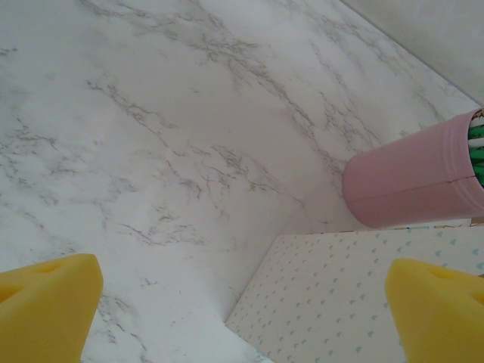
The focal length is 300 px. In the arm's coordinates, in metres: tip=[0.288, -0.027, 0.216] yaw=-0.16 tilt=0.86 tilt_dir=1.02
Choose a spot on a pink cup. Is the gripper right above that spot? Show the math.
Pink cup: pixel (417, 179)
Spot straight below the gripper: (154, 264)
Error right in the picture ~ 0.233 m
Error up in the picture ~ 0.086 m
Picture right, in the arm's axes = (cos(yaw), sin(yaw)) = (cos(-0.16), sin(-0.16)) = (0.987, -0.159)
Picture up, in the arm's axes = (-sin(yaw), cos(yaw)) = (0.159, 0.987)
Move = error right * picture right + error up * picture up = 0.233 * (0.987, -0.159) + 0.086 * (0.159, 0.987) = (0.244, 0.048) m
Goal = tip + move = (0.288, -0.027) + (0.244, 0.048) = (0.532, 0.021) m
Length of the move = sqrt(0.244**2 + 0.048**2) = 0.249 m
Lined up (within 0.02 m)? 0.249 >= 0.02, so no
